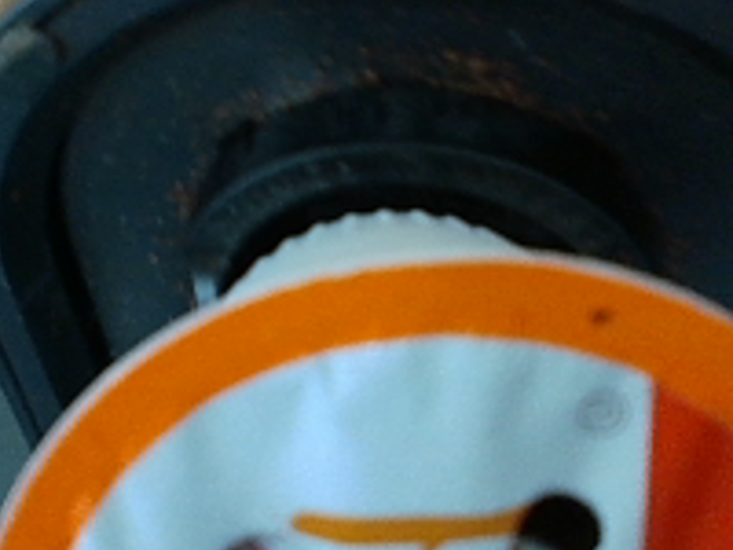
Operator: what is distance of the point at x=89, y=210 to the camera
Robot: Estimated at 14.3cm.
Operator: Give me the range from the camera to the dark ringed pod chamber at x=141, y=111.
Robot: 12.9cm or so.
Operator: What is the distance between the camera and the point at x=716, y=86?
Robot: About 11.6cm from the camera.
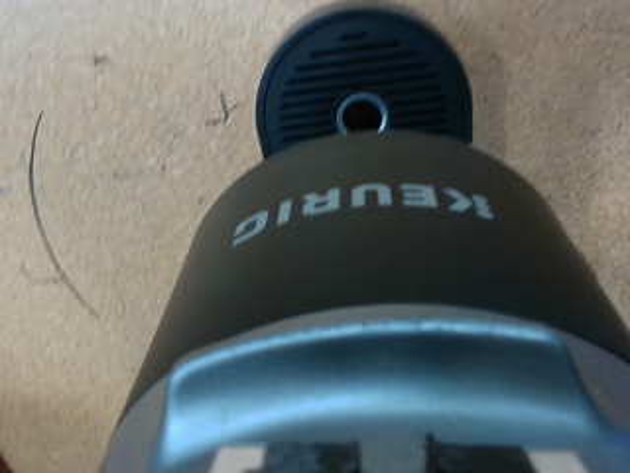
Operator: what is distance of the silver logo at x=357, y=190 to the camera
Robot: Estimated at 12.7cm.
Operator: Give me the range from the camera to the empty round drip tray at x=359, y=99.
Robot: 32.7cm or so.
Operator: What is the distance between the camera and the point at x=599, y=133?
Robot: About 36.4cm from the camera.
